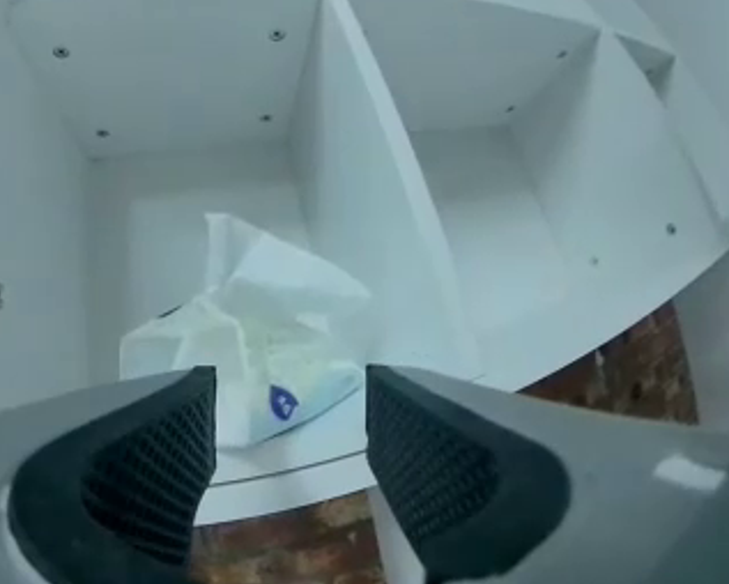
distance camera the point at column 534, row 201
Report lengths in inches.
21.8 in

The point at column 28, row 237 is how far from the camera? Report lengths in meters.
0.198 m

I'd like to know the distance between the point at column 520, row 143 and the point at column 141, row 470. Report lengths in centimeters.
63.9 cm

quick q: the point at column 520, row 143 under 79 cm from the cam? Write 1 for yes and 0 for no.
1

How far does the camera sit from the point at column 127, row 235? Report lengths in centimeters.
34.3 cm

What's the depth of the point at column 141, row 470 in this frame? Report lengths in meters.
0.077 m

